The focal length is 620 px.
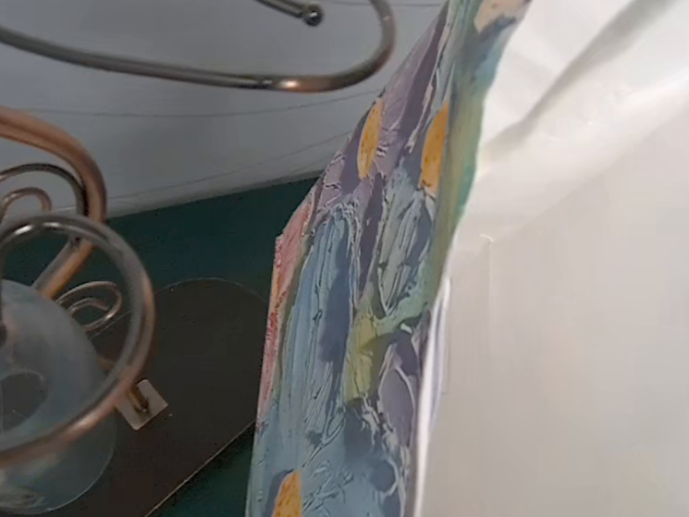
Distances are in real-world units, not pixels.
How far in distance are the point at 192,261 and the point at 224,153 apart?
0.09 meters

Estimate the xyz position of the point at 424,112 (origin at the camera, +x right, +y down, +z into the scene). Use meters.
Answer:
(0.015, -0.024, 0.115)

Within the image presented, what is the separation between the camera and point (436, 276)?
9.8cm

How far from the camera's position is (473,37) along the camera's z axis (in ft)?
0.34

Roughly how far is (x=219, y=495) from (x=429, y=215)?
14.27 inches

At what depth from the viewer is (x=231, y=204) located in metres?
0.54

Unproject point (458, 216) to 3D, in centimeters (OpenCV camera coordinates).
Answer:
(1.8, -0.6, 9.7)

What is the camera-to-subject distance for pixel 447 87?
10.9 cm

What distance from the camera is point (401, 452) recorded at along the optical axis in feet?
0.32

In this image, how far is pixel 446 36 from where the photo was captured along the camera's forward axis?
0.12 meters

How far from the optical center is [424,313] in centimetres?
10.0

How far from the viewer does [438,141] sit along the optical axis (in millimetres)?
108

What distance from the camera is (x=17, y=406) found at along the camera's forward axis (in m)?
0.22

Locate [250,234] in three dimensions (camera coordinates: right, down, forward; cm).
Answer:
(-7.4, -1.6, 52.9)
